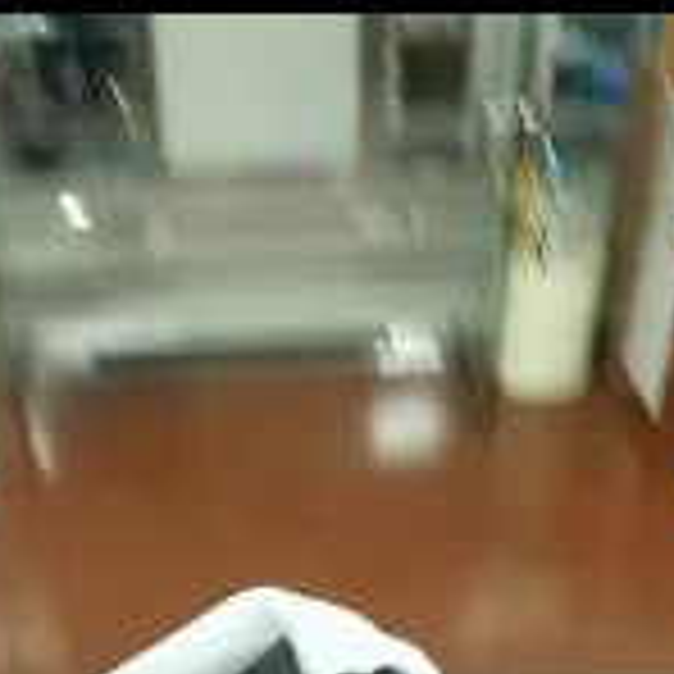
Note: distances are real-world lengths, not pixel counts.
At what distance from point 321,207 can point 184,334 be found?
10.33 inches

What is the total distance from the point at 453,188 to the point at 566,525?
0.48 metres

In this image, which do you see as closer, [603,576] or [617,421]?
[603,576]

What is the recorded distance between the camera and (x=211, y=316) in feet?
4.70

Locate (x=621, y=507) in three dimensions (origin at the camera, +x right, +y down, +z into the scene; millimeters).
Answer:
(309, 185, 1129)

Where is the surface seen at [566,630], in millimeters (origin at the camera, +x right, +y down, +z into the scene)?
(215, 274, 958)

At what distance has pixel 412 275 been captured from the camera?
1415 mm

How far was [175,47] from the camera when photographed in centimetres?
128.8

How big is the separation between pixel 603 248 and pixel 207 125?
51.2 cm

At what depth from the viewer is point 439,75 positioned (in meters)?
1.30

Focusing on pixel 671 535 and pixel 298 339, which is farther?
pixel 298 339

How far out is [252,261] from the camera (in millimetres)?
1403

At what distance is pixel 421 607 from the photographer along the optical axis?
98.6cm

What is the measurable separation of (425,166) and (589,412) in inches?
14.62

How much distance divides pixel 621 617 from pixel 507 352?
1.490 feet

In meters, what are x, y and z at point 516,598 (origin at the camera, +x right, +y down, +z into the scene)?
(0.175, 0.254, 0.999)

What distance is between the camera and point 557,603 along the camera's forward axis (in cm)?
99.3

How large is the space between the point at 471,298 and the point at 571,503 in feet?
1.25

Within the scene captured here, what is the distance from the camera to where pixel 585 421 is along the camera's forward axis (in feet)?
4.25

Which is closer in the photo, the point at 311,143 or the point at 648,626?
the point at 648,626

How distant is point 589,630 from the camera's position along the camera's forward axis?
0.96m
